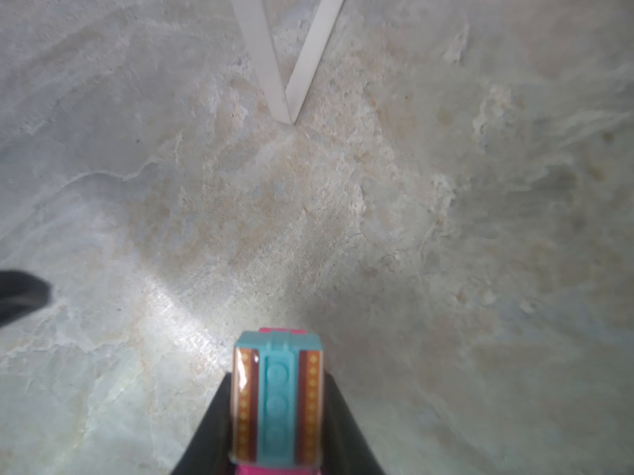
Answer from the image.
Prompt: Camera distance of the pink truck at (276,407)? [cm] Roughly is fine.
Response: About 7 centimetres from the camera.

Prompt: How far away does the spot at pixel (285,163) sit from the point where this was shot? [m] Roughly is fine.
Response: The camera is 0.15 metres from the spot at pixel (285,163).

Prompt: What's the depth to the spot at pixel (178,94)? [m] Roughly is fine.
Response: Close to 0.15 metres.

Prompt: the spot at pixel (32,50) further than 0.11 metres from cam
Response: Yes.

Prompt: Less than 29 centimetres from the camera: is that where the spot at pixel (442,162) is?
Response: Yes.

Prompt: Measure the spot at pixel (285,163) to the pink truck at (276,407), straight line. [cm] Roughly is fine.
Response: That's roughly 11 centimetres.

